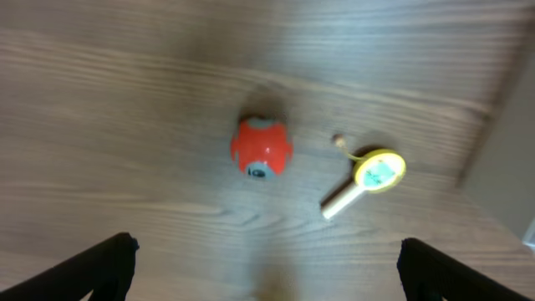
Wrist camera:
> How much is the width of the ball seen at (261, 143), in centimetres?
5.4
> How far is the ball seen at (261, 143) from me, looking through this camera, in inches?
8.9
